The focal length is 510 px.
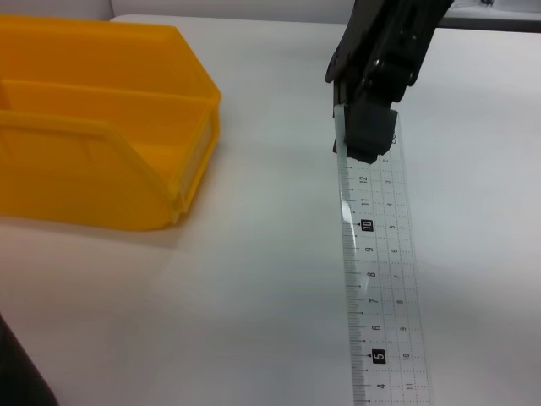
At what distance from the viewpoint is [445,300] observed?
374 millimetres

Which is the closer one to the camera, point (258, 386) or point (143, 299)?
point (258, 386)

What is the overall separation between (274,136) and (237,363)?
24.7 cm

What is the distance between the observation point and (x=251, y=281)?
1.275 ft

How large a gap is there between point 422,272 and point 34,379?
0.27m

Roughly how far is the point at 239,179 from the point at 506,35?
0.42 meters

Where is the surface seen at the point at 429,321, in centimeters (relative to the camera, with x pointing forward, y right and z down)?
(36.2, 11.5, 8.1)

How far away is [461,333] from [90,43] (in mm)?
371

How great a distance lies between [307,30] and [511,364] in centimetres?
48.4

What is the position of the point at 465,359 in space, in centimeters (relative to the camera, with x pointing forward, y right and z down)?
(34.1, 13.1, 10.1)

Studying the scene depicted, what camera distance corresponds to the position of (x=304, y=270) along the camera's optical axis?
39.6cm

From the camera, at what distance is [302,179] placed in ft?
1.54

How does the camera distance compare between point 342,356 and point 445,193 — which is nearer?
point 342,356

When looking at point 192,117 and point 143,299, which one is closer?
point 143,299

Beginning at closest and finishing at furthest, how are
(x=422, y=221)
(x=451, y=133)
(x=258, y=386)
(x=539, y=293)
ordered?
(x=258, y=386)
(x=539, y=293)
(x=422, y=221)
(x=451, y=133)

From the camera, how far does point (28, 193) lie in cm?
40.9

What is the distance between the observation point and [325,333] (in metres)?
0.36

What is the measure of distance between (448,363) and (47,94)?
1.334 feet

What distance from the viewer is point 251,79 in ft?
1.95

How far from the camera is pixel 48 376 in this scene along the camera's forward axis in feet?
1.11

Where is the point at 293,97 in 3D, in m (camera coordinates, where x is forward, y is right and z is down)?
(0.565, 0.031, -0.118)

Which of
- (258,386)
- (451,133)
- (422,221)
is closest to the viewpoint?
(258,386)

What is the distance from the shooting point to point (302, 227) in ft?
1.40
